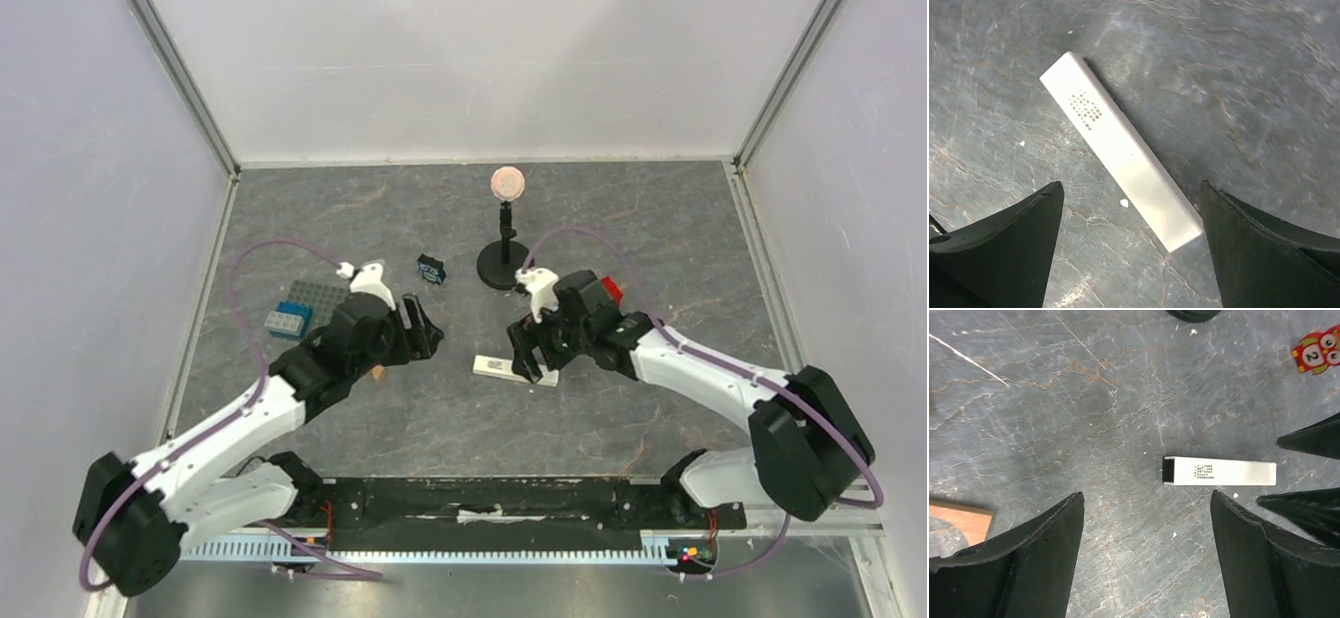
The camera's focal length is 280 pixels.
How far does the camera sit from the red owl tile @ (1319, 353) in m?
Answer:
The red owl tile @ (1319, 353) lies at roughly 0.371 metres from the camera.
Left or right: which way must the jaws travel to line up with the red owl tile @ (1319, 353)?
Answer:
Compared with the jaws, the red owl tile @ (1319, 353) is off to the right.
